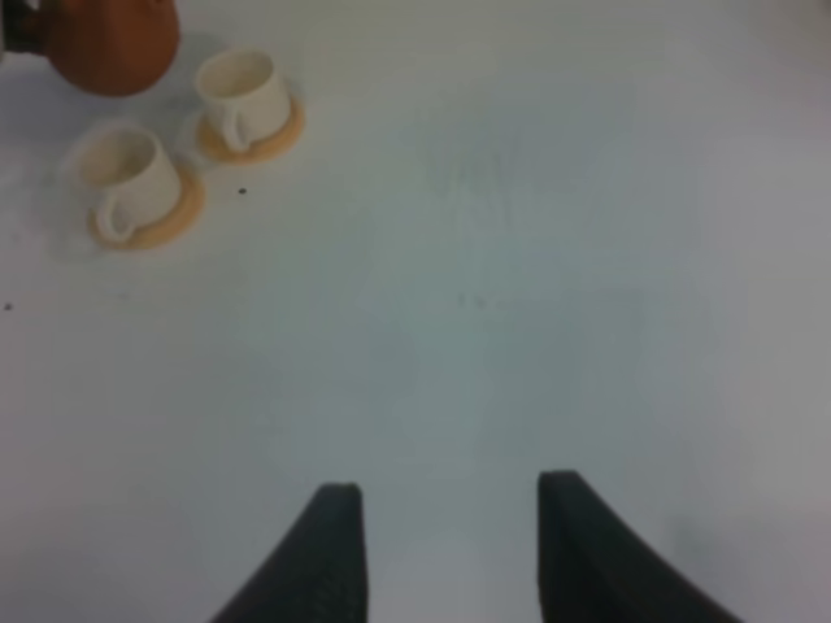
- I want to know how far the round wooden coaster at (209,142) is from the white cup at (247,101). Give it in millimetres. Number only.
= 61
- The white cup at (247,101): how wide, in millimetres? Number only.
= 55
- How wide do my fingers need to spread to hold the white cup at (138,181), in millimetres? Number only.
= 50
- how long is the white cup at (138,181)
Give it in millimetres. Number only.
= 72
